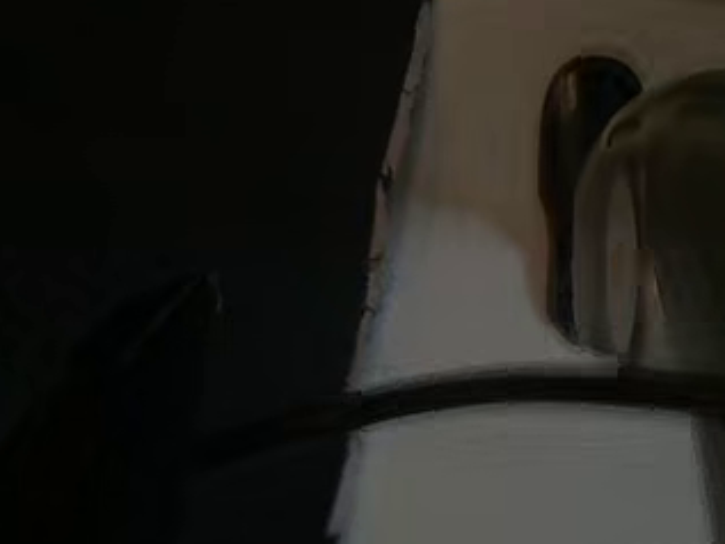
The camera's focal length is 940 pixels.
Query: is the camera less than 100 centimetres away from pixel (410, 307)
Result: yes
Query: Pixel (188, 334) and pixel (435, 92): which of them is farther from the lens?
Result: Pixel (435, 92).
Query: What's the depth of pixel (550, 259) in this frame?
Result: It's roughly 59.7 centimetres from the lens.
